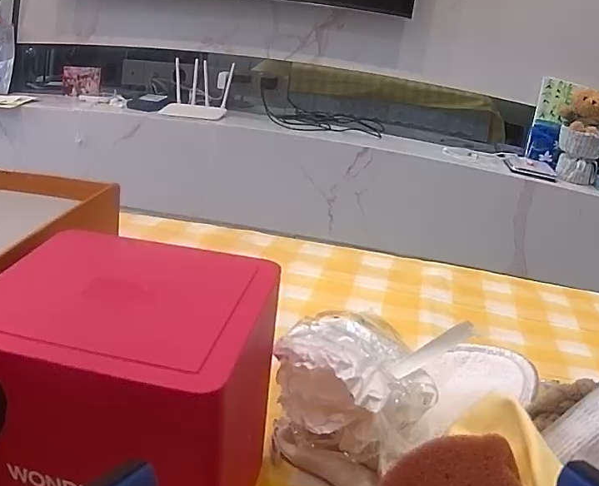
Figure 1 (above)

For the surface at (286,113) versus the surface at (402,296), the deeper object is the surface at (286,113).
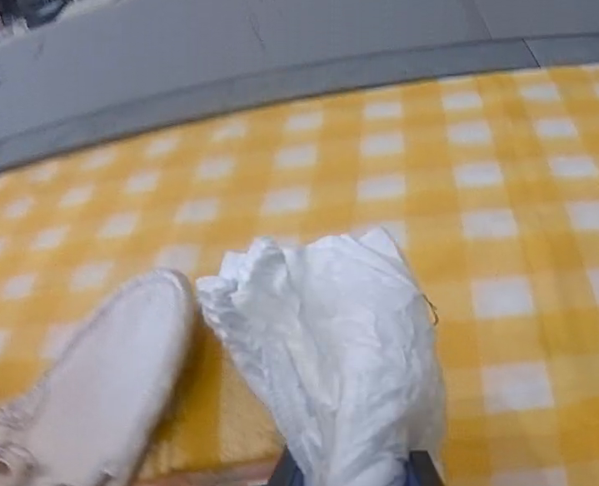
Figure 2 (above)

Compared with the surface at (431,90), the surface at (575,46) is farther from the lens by 3.2 ft.
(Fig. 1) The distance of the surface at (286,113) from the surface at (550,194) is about 2.8 ft.
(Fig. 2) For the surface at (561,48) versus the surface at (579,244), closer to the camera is the surface at (579,244).
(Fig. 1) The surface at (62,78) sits 6.8 ft from the camera.
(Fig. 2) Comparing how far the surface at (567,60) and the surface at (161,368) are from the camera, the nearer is the surface at (161,368).
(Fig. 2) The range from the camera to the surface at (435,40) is 5.1 ft.
